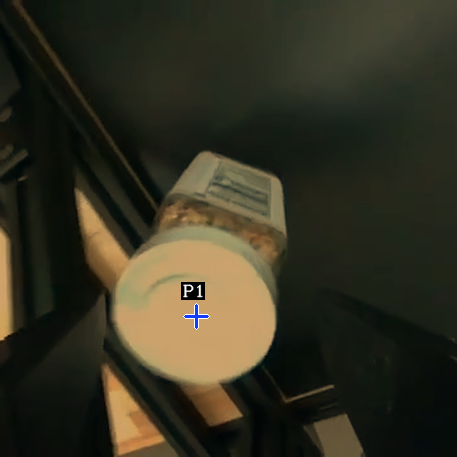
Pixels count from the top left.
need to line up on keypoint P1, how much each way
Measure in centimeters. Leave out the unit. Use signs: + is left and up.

+0.4, -0.4

